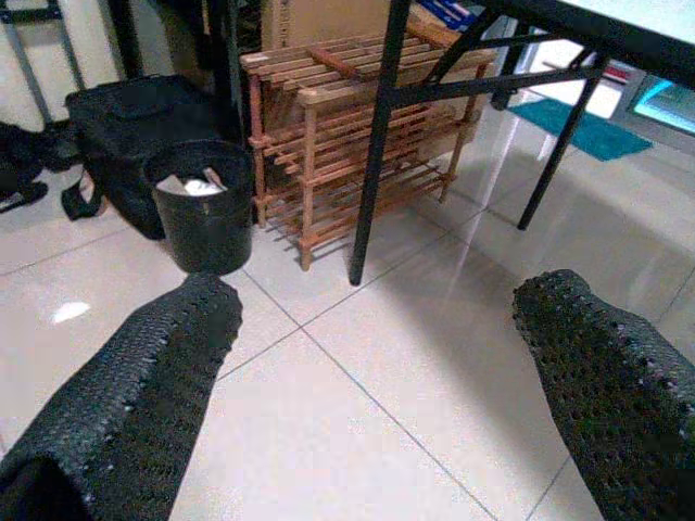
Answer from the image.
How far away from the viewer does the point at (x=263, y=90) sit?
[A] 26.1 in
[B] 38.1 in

B

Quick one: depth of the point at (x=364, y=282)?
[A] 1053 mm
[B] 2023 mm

A

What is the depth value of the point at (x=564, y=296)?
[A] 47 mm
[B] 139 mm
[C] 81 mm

C

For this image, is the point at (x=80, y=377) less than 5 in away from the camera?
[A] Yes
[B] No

A

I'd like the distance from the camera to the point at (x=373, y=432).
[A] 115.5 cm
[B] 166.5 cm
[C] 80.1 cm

C

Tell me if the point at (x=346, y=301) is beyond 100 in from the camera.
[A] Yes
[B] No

B

